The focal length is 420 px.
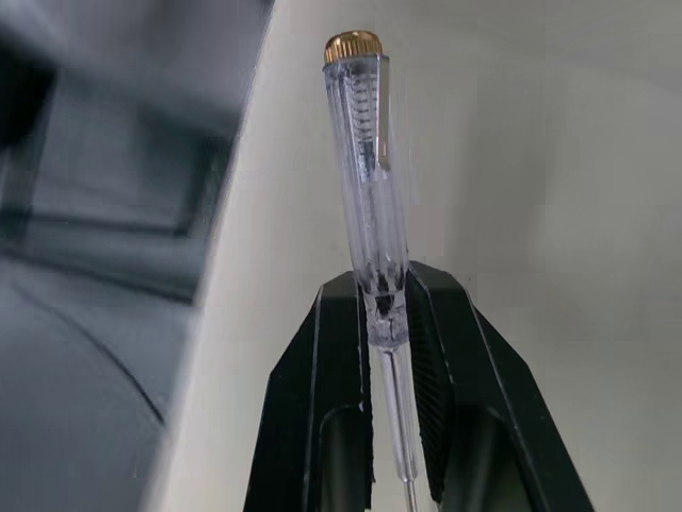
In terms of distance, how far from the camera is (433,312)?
2.83 inches

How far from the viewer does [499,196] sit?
11.5 cm

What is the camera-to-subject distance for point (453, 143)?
11.3cm

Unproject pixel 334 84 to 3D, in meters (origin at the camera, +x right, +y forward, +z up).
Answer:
(-0.001, 0.082, 0.034)

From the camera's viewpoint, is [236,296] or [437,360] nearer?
[437,360]

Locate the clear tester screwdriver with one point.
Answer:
(368, 160)

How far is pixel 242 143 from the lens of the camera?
0.116 metres

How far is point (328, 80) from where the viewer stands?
3.28 inches

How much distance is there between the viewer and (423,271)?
0.302 ft

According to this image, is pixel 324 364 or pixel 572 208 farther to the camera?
pixel 572 208

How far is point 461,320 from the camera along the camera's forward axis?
0.070 m

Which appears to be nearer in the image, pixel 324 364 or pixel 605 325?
pixel 324 364

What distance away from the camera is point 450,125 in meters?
0.113

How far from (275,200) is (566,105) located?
0.084m

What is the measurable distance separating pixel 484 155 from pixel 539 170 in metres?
0.016

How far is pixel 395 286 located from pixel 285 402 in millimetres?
41

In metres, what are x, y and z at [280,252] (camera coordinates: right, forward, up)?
(-0.017, 0.115, 0.001)
